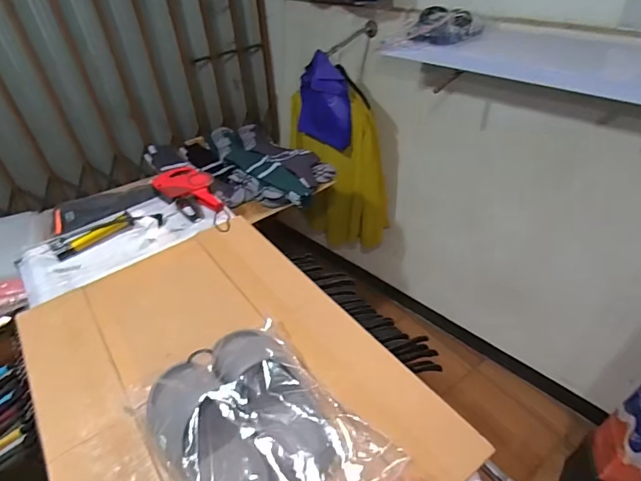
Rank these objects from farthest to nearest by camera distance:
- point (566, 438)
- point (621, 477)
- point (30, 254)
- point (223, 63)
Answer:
1. point (223, 63)
2. point (566, 438)
3. point (621, 477)
4. point (30, 254)

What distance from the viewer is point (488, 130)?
1.499 m

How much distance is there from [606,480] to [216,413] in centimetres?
123.0

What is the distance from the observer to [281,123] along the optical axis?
93.90 inches

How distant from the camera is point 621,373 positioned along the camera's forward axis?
4.503ft

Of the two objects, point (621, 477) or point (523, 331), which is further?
point (523, 331)

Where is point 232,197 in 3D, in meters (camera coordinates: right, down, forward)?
(-0.272, -0.133, 1.304)

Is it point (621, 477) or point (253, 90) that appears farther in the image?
point (253, 90)

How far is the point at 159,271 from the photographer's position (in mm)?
913

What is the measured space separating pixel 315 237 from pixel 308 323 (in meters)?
1.445

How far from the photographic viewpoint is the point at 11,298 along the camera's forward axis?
98.5cm

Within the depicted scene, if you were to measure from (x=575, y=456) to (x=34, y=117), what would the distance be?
245.9cm

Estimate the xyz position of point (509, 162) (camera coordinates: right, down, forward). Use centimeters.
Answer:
(68.5, -28.3, 151.0)

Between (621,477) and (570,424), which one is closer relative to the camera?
(621,477)

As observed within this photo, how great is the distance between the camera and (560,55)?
3.915 ft

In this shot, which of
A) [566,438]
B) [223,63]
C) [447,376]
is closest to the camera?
[566,438]

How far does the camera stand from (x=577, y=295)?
4.833 ft

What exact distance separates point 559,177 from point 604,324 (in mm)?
525

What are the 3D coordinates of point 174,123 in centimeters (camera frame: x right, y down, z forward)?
(-74.1, -59.4, 214.9)

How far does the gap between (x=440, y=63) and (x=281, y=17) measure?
1165mm

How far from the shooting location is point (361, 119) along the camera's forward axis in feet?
5.253

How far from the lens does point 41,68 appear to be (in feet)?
5.888

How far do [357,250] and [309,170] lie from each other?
2.515ft
